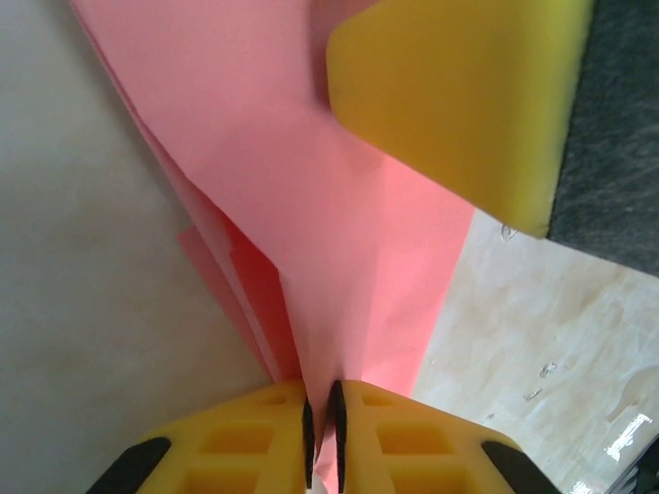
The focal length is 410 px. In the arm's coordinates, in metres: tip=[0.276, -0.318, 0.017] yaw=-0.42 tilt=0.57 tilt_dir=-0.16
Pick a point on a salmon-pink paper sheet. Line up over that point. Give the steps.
Salmon-pink paper sheet: pixel (325, 247)
Going straight down, the gripper lands at: (326, 398)
Offset right in the picture ~ 0.000 m
Offset up in the picture ~ 0.036 m
Picture right, in the arm's axes = (cos(yaw), sin(yaw)) = (cos(-0.42), sin(-0.42)) = (0.913, -0.408)
Picture up, in the arm's axes = (-sin(yaw), cos(yaw)) = (0.408, 0.913)
Move = offset right * picture right + offset up * picture up = 0.000 * (0.913, -0.408) + 0.036 * (0.408, 0.913) = (0.015, 0.033) m
Goal = tip + move = (0.276, -0.318) + (0.015, 0.033) = (0.291, -0.285) m
Length of the move = sqrt(0.015**2 + 0.033**2) = 0.036 m
Lined up to begin with (within 0.02 m)? 0.036 >= 0.02, so no
